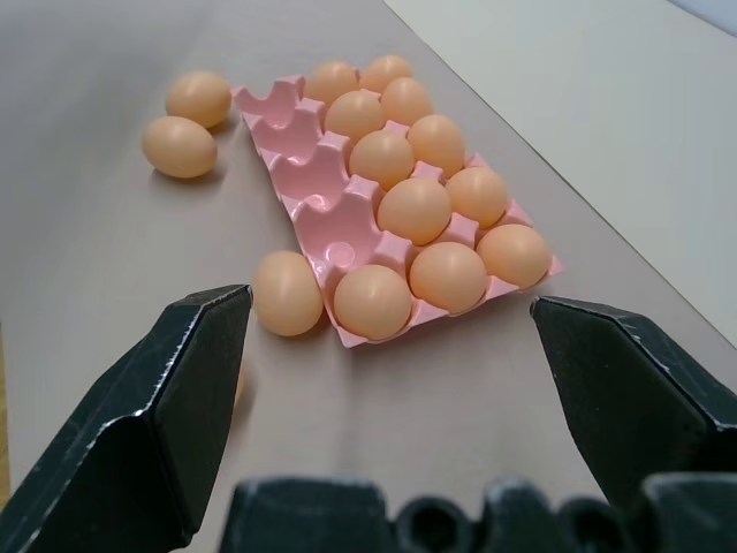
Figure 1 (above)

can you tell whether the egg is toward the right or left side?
Left
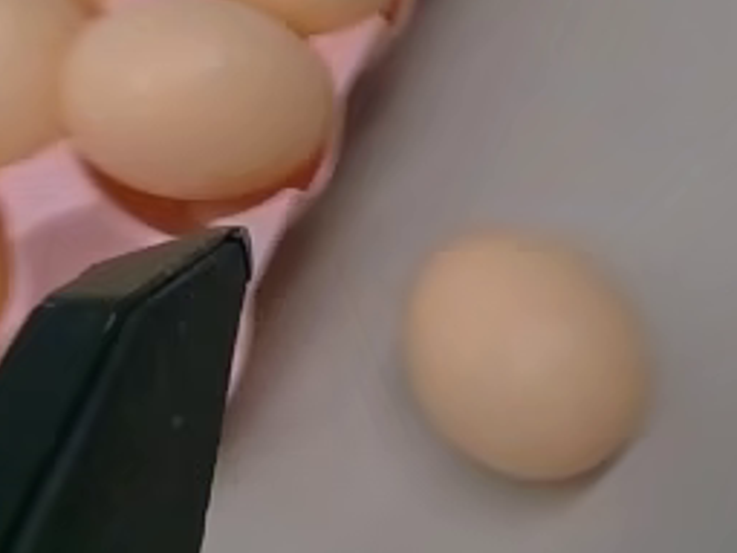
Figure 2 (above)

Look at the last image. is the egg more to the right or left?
Right
